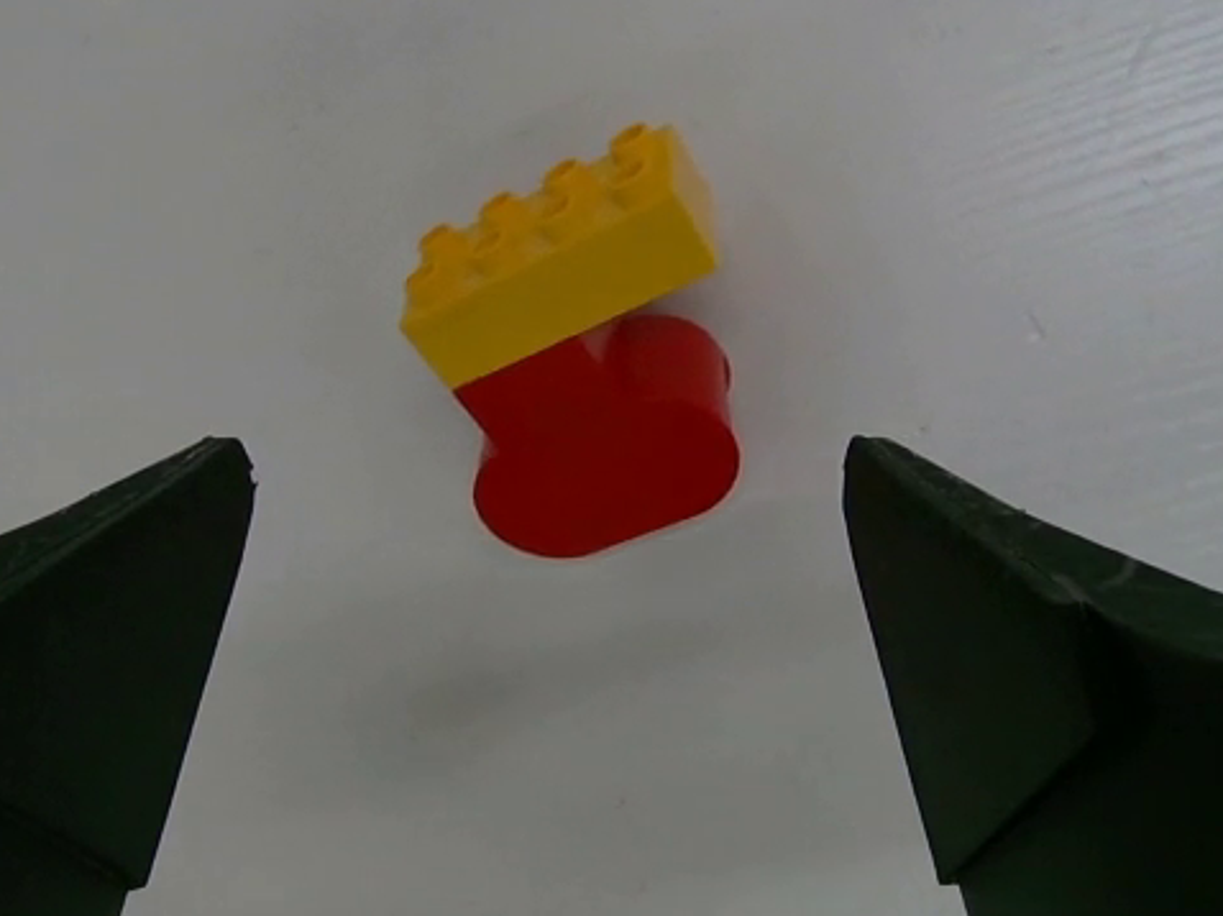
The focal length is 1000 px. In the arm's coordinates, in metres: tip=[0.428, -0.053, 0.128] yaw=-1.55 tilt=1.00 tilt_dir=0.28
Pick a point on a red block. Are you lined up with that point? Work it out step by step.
Red block: at (612, 449)
Spot straight below the gripper: (672, 442)
Offset right in the image ≈ -0.013 m
Offset up in the image ≈ -0.002 m
Image right, in the arm's axes = (cos(yaw), sin(yaw)) = (cos(-1.55), sin(-1.55)) = (0.021, -1.000)
Image up, in the arm's axes = (-sin(yaw), cos(yaw)) = (1.000, 0.021)
Move = offset right · image right + offset up · image up = -0.013 · (0.021, -1.000) + (-0.002) · (1.000, 0.021) = (-0.002, 0.013) m
Target = tip + move = (0.428, -0.053) + (-0.002, 0.013) = (0.426, -0.040) m
Length of the move = √((-0.002)² + 0.013²) = 0.013 m
Lined up (within 0.02 m)? 0.013 < 0.02, so yes
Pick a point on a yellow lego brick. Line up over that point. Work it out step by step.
Yellow lego brick: at (612, 234)
Spot straight below the gripper: (672, 442)
Offset right in the image ≈ -0.001 m
Offset up in the image ≈ 0.040 m
Image right, in the arm's axes = (cos(yaw), sin(yaw)) = (cos(-1.55), sin(-1.55)) = (0.021, -1.000)
Image up, in the arm's axes = (-sin(yaw), cos(yaw)) = (1.000, 0.021)
Move = offset right · image right + offset up · image up = -0.001 · (0.021, -1.000) + 0.040 · (1.000, 0.021) = (0.040, 0.002) m
Target = tip + move = (0.428, -0.053) + (0.040, 0.002) = (0.468, -0.051) m
Length of the move = √(0.040² + 0.002²) = 0.040 m
Lined up to begin with (within 0.02 m)? 0.040 ≥ 0.02, so no
